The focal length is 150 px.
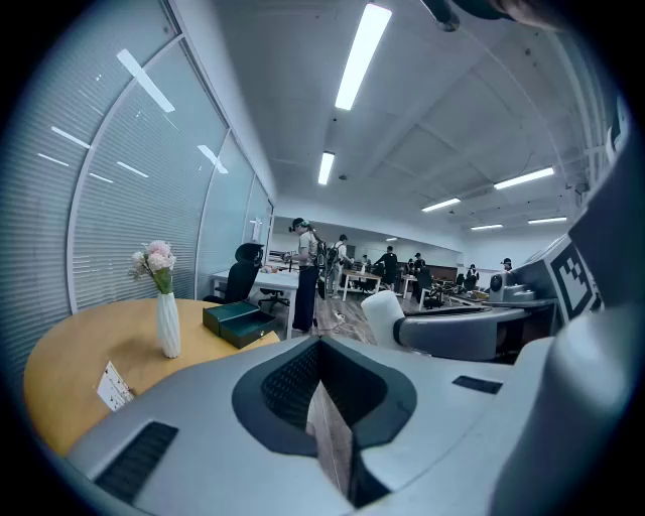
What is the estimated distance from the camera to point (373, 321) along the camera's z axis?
0.406 ft

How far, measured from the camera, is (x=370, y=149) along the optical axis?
2.995 meters

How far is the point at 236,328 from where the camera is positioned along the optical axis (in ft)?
1.979

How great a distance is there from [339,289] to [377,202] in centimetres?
310.3

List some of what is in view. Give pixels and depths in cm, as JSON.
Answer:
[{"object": "box", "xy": [239, 324], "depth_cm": 62.6}]

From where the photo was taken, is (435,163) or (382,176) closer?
(435,163)

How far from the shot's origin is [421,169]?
3.272 meters

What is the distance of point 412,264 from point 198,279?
19.227ft

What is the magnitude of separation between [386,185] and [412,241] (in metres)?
2.241

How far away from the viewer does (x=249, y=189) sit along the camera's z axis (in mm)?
2361

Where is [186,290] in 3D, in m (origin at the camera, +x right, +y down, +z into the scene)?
(-1.291, 0.311, 1.146)

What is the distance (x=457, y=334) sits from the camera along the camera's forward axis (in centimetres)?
7.8

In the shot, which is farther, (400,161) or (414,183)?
(414,183)

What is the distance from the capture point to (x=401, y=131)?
2.268 meters

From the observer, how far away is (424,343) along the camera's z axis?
9.2cm

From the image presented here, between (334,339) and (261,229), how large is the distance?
3.856 meters

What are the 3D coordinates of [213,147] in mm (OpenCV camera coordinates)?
(-1095, -1107, 1122)

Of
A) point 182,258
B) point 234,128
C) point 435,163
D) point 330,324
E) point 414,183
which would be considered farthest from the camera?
point 414,183
